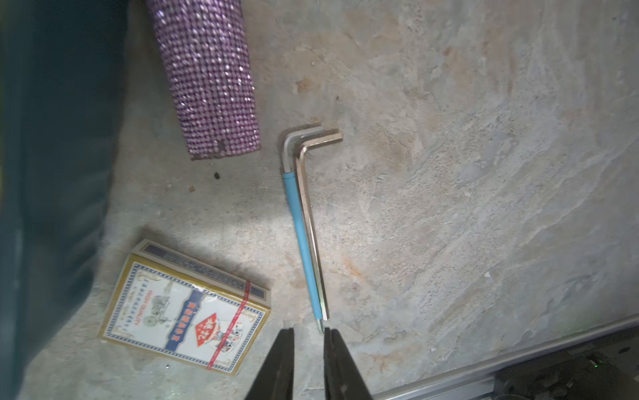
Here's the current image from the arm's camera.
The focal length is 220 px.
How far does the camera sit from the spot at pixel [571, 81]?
15.8 centimeters
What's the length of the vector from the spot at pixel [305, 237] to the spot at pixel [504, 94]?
16.3 centimeters
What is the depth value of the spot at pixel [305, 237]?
15.3 centimeters
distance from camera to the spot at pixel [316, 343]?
18.5 centimeters
